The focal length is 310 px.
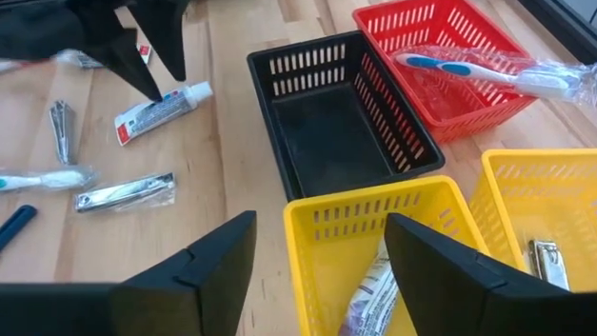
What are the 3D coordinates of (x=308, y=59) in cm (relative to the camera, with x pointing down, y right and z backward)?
(-10.3, 0.9, -29.3)

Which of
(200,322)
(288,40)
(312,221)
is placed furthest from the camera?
(288,40)

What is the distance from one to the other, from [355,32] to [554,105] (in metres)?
0.21

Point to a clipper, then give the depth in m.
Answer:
(544, 259), 0.215 m

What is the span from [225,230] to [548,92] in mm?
249

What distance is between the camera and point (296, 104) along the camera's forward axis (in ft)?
1.02

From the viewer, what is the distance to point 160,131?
305mm

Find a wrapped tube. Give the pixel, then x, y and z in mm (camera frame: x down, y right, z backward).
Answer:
(371, 292), at (80, 47, -198)

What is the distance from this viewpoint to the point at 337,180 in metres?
0.27

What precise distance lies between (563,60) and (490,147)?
154mm

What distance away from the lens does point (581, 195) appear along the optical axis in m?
0.24

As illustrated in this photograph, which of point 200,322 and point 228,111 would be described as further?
point 228,111

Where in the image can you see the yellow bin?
[378,226]

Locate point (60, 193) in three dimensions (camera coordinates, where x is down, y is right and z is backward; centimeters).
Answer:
(2.3, -21.3, -27.4)

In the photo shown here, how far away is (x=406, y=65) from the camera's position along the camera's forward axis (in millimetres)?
325

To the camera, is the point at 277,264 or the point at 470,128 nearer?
the point at 277,264

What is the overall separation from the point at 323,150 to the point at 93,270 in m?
0.21

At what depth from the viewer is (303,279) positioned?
18.0 centimetres

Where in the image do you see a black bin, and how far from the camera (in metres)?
(328, 121), 0.297 metres

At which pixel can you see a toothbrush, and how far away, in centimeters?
(473, 70), 26.5 centimeters

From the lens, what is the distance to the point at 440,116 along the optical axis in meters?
0.30

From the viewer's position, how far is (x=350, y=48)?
0.30 meters
